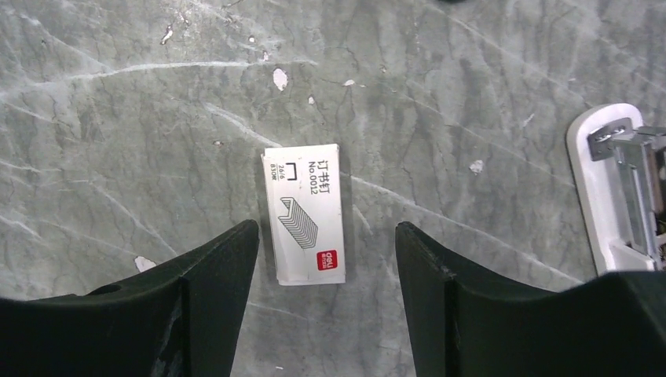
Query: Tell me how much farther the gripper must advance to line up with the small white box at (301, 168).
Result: Roughly 0.9cm ahead of the tips.
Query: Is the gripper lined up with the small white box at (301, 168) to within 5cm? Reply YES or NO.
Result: YES
